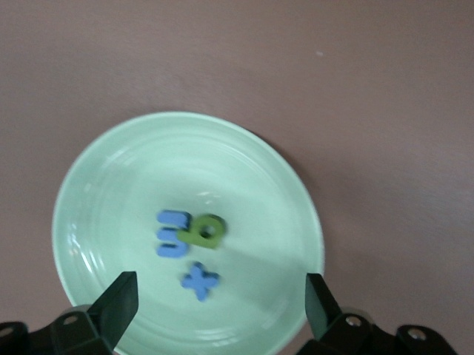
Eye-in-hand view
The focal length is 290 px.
the green plate at (148, 162) forward distance from tips along the approach axis (centimeters):
6.3
L/R of the green plate at (148, 162) w.r.t. gripper:
left
